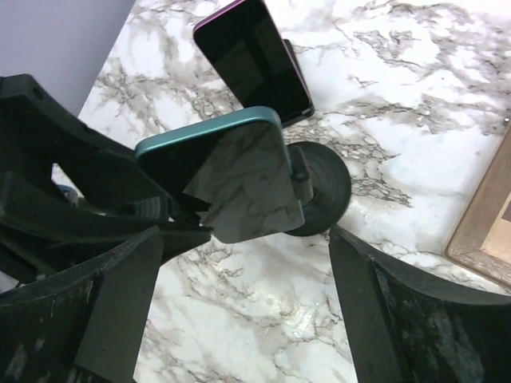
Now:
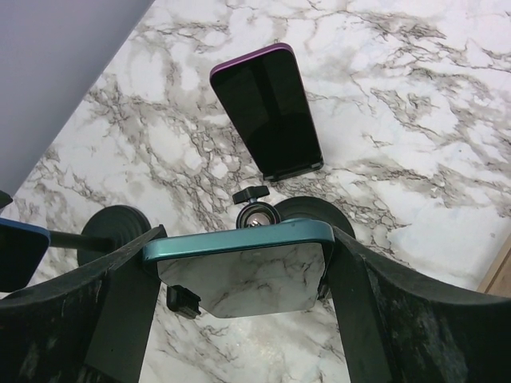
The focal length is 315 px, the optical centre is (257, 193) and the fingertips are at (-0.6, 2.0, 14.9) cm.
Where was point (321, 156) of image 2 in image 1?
[310, 102]
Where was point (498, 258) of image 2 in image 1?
[483, 173]
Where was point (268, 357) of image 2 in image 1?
[280, 289]
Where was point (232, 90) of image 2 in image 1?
[215, 45]
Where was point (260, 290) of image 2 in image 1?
[247, 205]
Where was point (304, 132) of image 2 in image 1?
[290, 80]
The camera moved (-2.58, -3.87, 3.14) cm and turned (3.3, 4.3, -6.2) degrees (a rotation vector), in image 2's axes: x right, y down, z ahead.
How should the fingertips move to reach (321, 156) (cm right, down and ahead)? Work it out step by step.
Same point in image 1: (310, 102)
Lens distortion: small
Without the rotation = (310, 102) rotated by (-3.3, -4.3, 6.2) degrees = (294, 127)
Parallax in y = 127 − 156 = -29 px
Pixels from centre = 127 − 193 = -66 px
Depth = (focal length × move down − pixels from centre × move ahead) ÷ parallax = (315 × (-3.87) − (-66) × 3.14) ÷ (-29) = (-1219.05 − (-207.24)) ÷ (-29) = -1011.81 ÷ (-29) = 34.9 cm
Right of the camera = (x − centre x) × depth ÷ focal length = (321 − 257) × 34.9 ÷ 315 = 7.1 cm
Down from the camera = (y − centre y) × depth ÷ focal length = (156 − 193) × 34.9 ÷ 315 = -4.1 cm
From the fingertips = (right, down, depth) − fingertips = (7.1, -4.1, 34.9) − (-0.6, 2.0, 14.9) = (7.7, -6.1, 20.0) cm
If I closed now, would that point be between the fingertips? no
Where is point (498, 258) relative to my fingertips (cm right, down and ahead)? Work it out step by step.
Same point in image 1: (483, 173)
Lens distortion: small
Without the rotation = (483, 173) rotated by (-3.3, -4.3, 6.2) degrees = (449, 214)
Parallax in x = 449 − 498 = -49 px
Pixels from centre = 449 − 257 = 192 px
Depth = (focal length × move right − pixels from centre × move ahead) ÷ parallax = (315 × (-2.58) − 192 × 3.14) ÷ (-49) = (-812.7 − 602.88) ÷ (-49) = -1415.58 ÷ (-49) = 28.9 cm
Right of the camera ≈ 22.5 cm
Down from the camera ≈ 6.1 cm
From the fingertips = (right, down, depth) − fingertips = (22.5, 6.1, 28.9) − (-0.6, 2.0, 14.9) = (23.1, 4.1, 14.0) cm
If I closed now, would that point be between the fingertips? no
